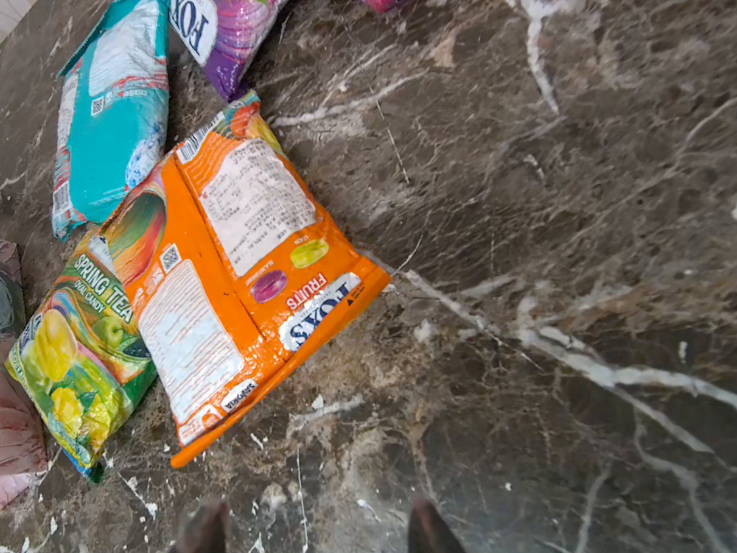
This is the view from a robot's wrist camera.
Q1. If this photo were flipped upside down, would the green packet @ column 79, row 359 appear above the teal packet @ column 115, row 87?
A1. yes

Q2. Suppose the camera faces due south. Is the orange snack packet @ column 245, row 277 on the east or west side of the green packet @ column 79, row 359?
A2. west

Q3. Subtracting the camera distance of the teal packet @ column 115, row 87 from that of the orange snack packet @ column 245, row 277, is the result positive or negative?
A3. negative

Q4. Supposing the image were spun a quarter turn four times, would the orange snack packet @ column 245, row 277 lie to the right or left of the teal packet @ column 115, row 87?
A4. right

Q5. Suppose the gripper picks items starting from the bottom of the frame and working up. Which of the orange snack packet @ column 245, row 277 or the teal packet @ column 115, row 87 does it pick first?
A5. the orange snack packet

